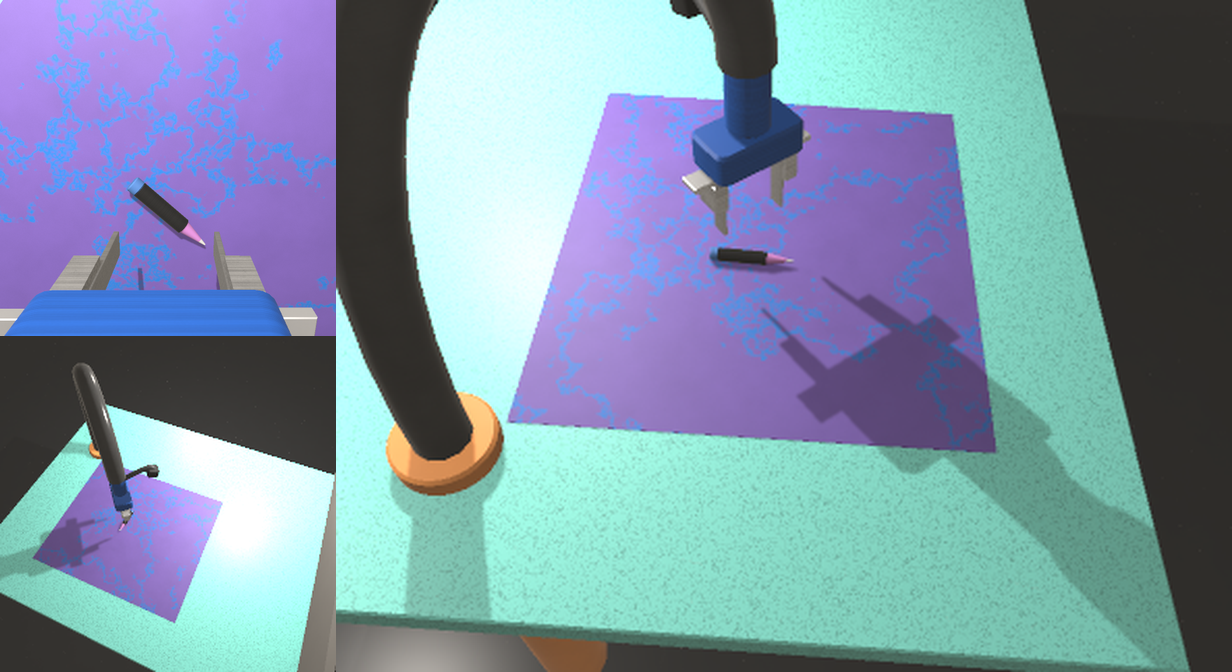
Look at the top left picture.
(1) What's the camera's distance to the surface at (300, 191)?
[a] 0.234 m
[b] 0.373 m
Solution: [a] 0.234 m
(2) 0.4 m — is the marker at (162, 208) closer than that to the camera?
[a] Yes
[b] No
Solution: [a] Yes
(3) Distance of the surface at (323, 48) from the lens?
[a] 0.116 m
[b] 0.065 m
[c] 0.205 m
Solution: [c] 0.205 m
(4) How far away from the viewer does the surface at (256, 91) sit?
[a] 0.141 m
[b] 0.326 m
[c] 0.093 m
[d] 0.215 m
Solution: [d] 0.215 m
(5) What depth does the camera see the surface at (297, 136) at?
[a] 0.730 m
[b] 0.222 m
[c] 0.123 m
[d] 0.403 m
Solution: [b] 0.222 m
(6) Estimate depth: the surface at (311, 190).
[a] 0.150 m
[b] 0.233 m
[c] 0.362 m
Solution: [b] 0.233 m
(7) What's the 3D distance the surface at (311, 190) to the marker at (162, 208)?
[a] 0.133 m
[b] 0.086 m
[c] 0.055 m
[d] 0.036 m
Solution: [a] 0.133 m
